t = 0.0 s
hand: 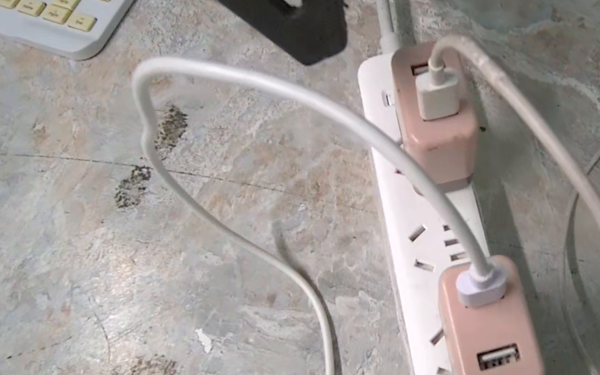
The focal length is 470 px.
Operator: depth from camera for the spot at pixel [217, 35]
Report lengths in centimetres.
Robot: 29.4 cm
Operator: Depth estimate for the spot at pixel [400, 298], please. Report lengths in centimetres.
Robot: 18.1 cm
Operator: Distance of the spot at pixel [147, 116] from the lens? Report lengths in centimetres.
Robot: 25.3 cm
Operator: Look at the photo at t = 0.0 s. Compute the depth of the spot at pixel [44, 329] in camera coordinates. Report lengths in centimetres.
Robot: 25.6 cm
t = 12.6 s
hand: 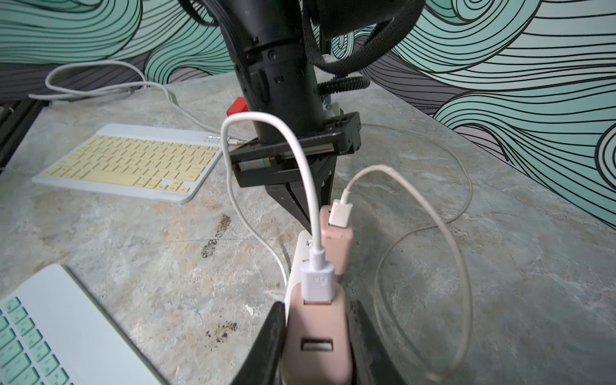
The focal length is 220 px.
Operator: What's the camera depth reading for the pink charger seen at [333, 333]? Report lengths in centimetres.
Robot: 6.9 cm
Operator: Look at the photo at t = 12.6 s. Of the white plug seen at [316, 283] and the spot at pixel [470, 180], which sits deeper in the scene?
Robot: the spot at pixel [470, 180]
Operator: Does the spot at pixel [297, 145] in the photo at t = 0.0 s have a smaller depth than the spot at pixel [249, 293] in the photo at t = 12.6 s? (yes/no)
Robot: no
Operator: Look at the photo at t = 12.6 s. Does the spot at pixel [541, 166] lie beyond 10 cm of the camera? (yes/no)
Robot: yes
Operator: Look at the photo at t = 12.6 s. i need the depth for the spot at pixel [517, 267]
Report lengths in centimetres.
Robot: 22.8 cm
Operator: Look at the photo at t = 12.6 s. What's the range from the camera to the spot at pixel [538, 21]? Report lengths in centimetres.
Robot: 29.6 cm
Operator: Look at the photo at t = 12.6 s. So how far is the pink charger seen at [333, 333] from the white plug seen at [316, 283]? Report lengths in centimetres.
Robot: 1.5 cm
